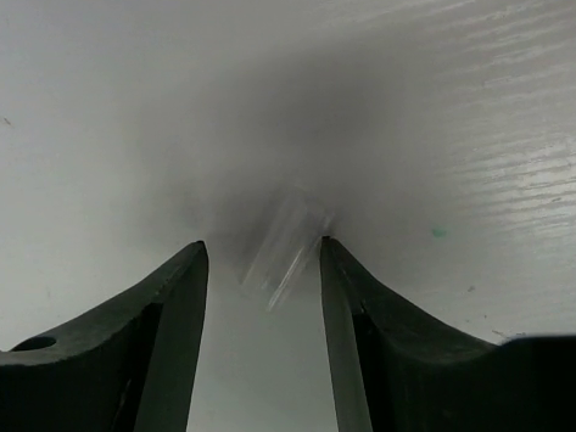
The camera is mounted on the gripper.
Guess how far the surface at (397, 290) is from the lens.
From where the picture was taken, the surface at (397, 290) is about 152 mm away.

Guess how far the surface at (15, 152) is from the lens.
From where the picture was taken, the surface at (15, 152) is about 156 mm away.

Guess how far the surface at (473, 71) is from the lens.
From where the picture was taken, the surface at (473, 71) is about 120 mm away.

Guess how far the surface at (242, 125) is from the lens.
From where the picture was taken, the surface at (242, 125) is about 138 mm away.

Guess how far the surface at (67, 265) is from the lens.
From where the picture was taken, the surface at (67, 265) is about 173 mm away.

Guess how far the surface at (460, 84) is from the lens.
From where the picture was taken, the surface at (460, 84) is about 122 mm away.

